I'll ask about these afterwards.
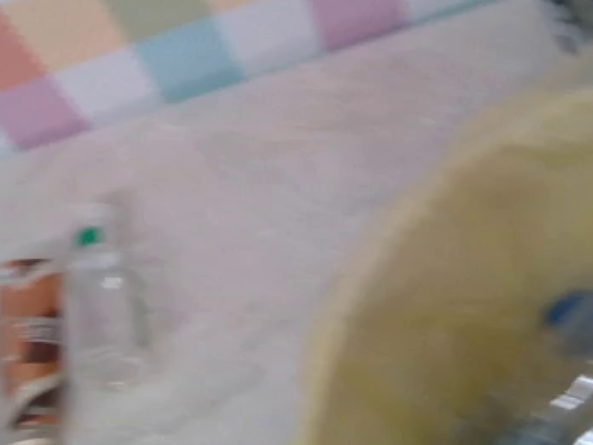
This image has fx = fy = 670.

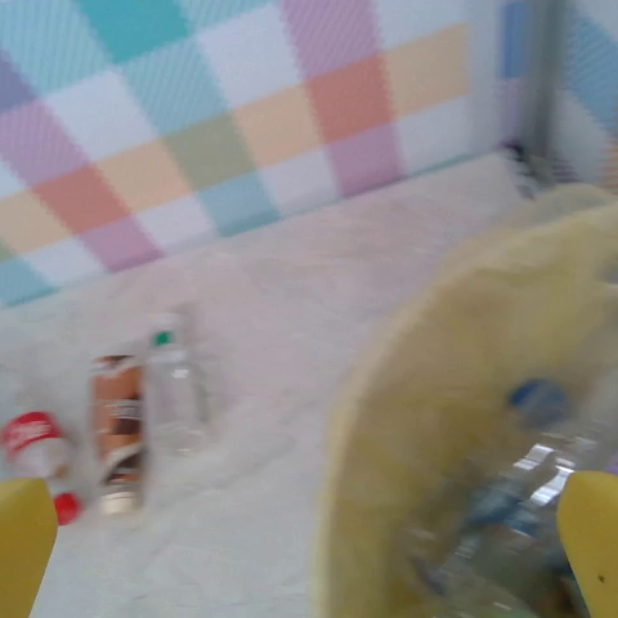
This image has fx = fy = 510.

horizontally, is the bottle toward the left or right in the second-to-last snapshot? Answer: left
